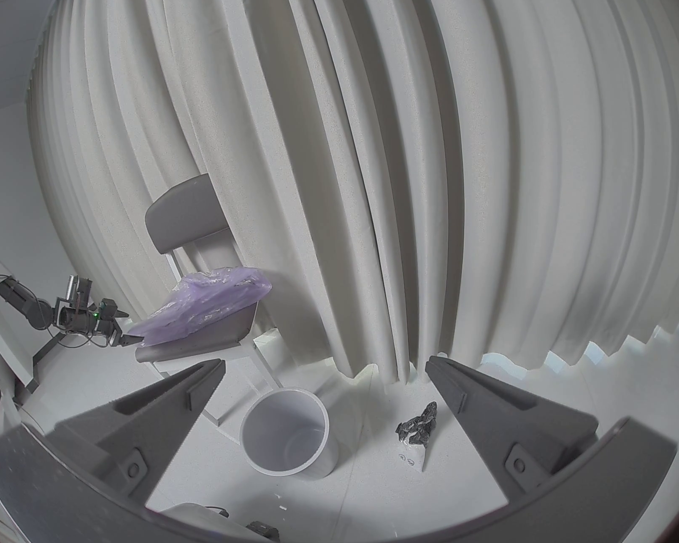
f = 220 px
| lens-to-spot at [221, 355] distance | 49.1 cm |
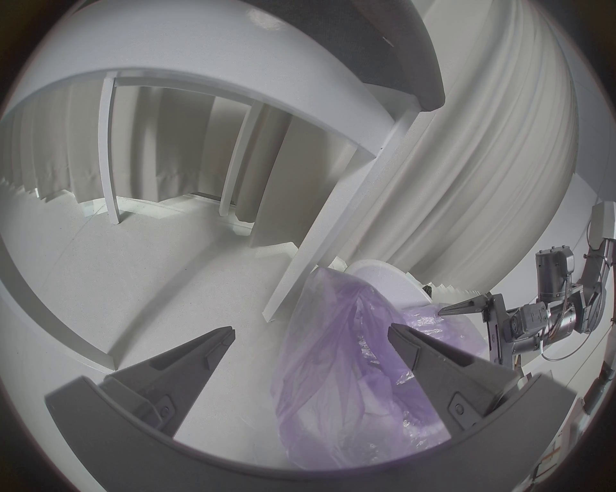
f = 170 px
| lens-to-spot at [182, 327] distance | 24.9 cm |
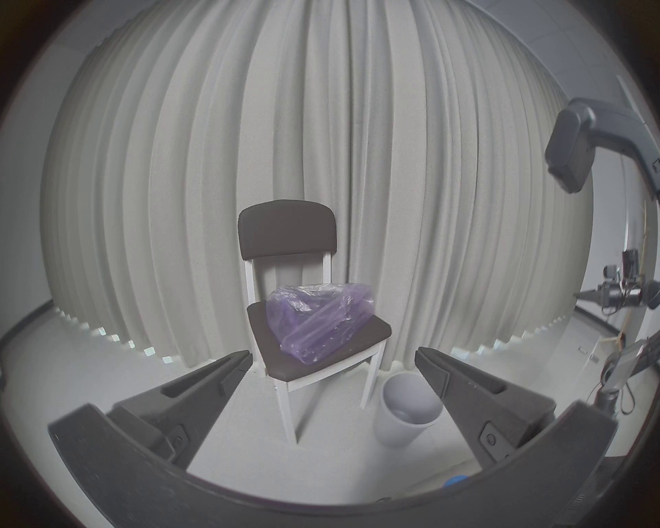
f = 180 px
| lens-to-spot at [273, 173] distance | 61.2 cm |
